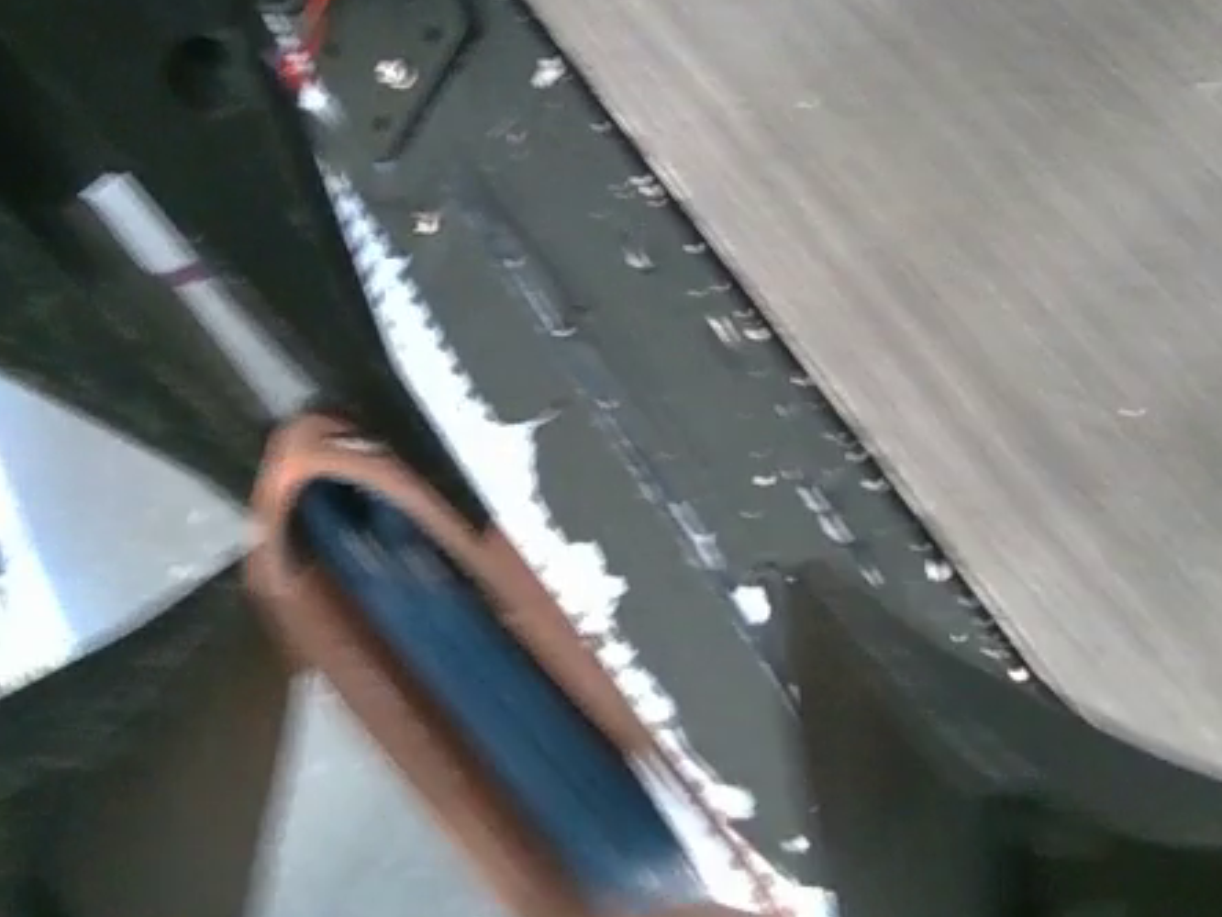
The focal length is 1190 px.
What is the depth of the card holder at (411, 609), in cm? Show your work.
Physical size ≈ 2.4 cm
Opposite edges: (431, 810), (598, 668)
Size in pixels = √((598 - 431)² + (810 - 668)²) = 219 px
Depth = focal length · physical size / size in pixels = 1190 · 2.4 / 219 = 13.0 cm
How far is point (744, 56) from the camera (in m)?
0.332
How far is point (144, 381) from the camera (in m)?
0.137
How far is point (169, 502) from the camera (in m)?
0.580
